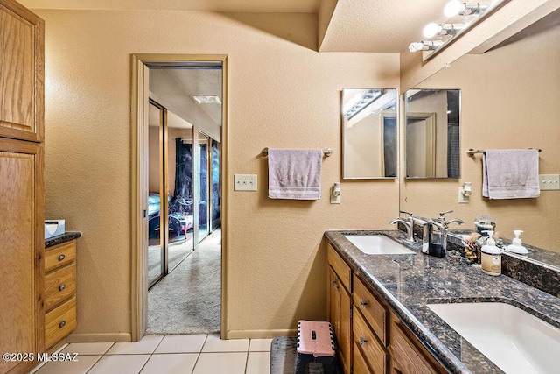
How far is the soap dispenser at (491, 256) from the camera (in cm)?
95.5
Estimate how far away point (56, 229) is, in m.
1.587
